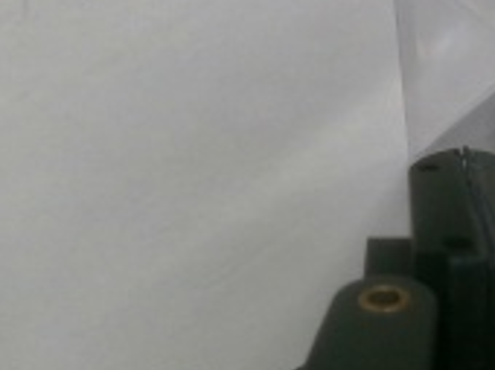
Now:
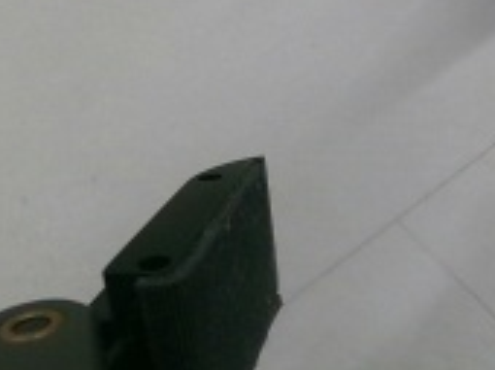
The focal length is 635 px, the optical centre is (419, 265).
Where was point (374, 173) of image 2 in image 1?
out of view
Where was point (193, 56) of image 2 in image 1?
hidden
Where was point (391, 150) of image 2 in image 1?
out of view
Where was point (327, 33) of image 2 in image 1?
out of view
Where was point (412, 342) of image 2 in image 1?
out of view
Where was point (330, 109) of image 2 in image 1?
out of view
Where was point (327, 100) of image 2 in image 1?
out of view
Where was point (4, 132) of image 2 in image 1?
out of view
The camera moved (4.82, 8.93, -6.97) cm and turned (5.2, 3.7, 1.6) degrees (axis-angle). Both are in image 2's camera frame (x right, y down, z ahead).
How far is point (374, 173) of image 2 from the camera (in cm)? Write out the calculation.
Same point in image 1: out of view, so can't triangulate
Depth ~ 17.4 cm
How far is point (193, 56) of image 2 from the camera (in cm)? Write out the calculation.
Same point in image 1: hidden, so can't triangulate
Depth ~ 19.2 cm
